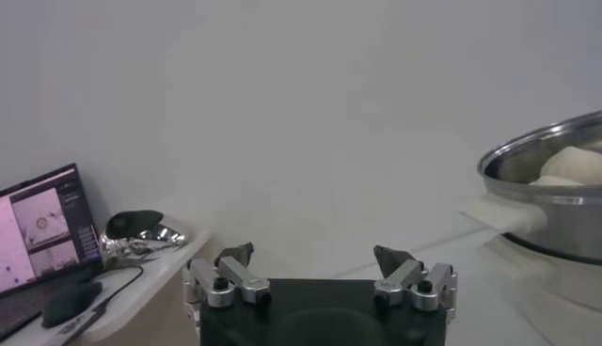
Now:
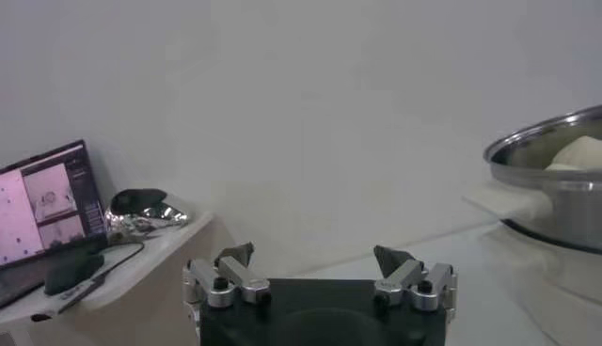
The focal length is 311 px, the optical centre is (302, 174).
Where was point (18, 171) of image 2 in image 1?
[7, 198]
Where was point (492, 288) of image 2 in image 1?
[491, 295]
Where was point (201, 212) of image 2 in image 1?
[199, 231]
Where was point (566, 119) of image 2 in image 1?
[551, 130]
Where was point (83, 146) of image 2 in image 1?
[75, 169]
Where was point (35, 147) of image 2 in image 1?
[24, 172]
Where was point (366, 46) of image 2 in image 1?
[356, 62]
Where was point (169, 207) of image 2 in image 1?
[166, 228]
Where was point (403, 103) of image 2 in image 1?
[395, 116]
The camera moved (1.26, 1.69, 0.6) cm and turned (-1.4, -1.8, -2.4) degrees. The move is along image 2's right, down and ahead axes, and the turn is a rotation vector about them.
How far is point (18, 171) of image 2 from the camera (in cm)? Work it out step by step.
In image 1: (7, 198)
Lens distortion: small
With the camera's turn undone = (7, 198) rotated by (1.4, 1.8, 2.4) degrees = (25, 178)
Shift in x = 25 − 18 = 7 px, too small to triangulate
Depth by eye ≈ 77.0 cm
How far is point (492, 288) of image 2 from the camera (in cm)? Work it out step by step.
In image 1: (491, 295)
Lens distortion: small
With the camera's turn undone = (491, 295) rotated by (1.4, 1.8, 2.4) degrees = (498, 297)
Shift in y = 297 − 288 = 9 px, too small to triangulate
Depth by eye ≈ 48.5 cm
